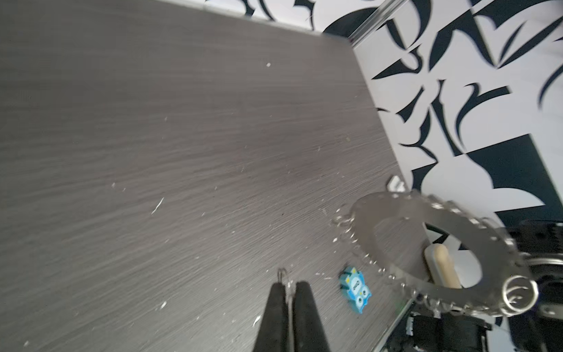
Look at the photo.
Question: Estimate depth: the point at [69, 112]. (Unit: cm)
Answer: ~29.1 cm.

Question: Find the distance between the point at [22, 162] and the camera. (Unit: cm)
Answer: ~25.9 cm.

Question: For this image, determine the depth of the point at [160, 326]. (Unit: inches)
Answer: ~11.4 in.

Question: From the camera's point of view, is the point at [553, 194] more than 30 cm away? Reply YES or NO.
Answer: YES.

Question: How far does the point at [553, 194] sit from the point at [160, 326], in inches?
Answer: ~32.7 in.

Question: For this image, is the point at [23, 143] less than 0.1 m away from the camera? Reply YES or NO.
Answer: NO.

